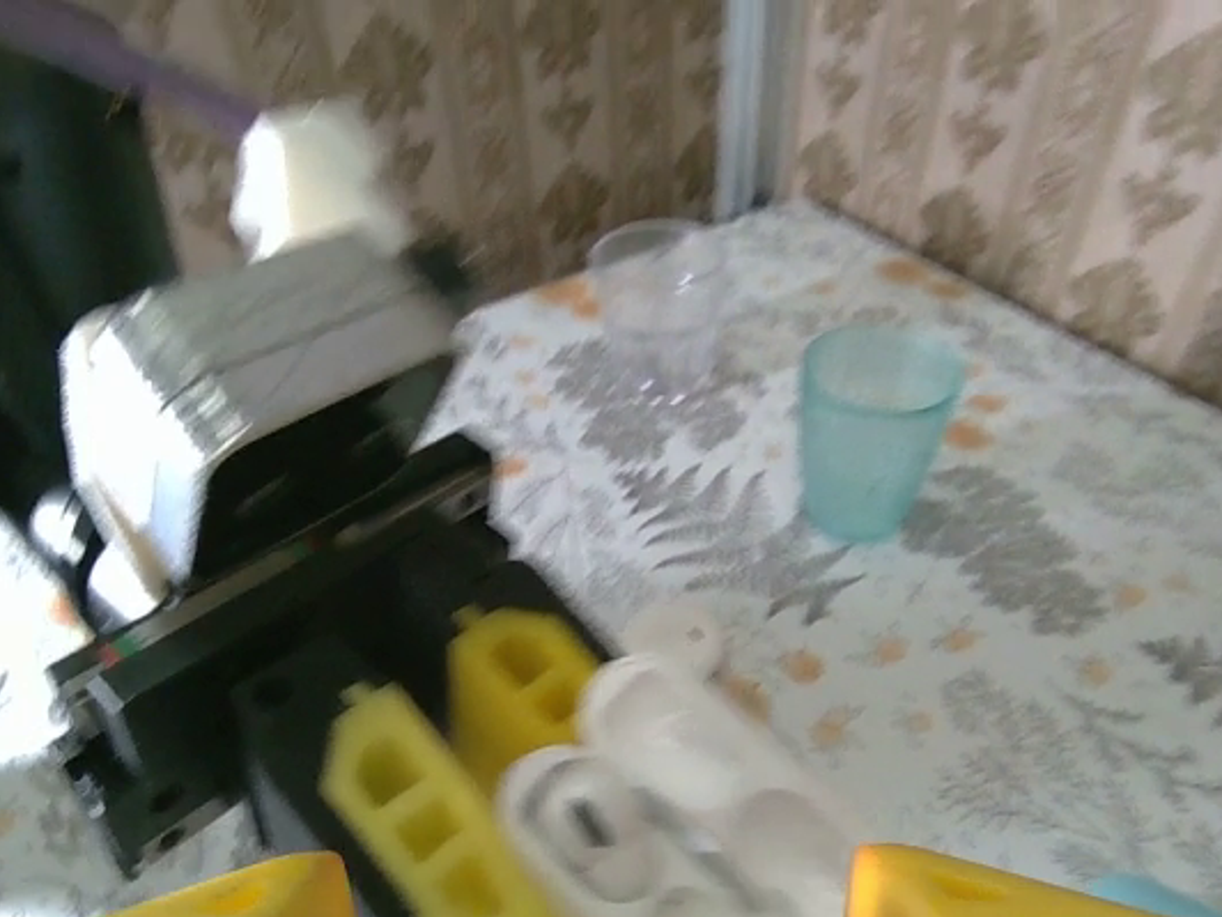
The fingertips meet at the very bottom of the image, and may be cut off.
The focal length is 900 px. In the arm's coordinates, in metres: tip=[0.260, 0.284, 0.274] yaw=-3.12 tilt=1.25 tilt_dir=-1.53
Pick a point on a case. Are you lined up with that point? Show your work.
Case: pixel (699, 851)
Where the gripper would land if lowered straight down: below the image
Gap right in the image ≈ 0.015 m
Gap up in the image ≈ 0.027 m
Image right, in the arm's axes = (cos(yaw), sin(yaw)) = (cos(-3.12), sin(-3.12)) = (-1.000, -0.022)
Image up, in the arm's axes = (-sin(yaw), cos(yaw)) = (0.022, -1.000)
Move = gap right · image right + gap up · image up = 0.015 · (-1.000, -0.022) + 0.027 · (0.022, -1.000) = (-0.014, -0.027) m
New position = tip + move = (0.260, 0.284) + (-0.014, -0.027) = (0.246, 0.257) m
Distance to move = √((-0.014)² + (-0.027)²) = 0.030 m
Lined up (within 0.02 m)? 0.030 ≥ 0.02, so no
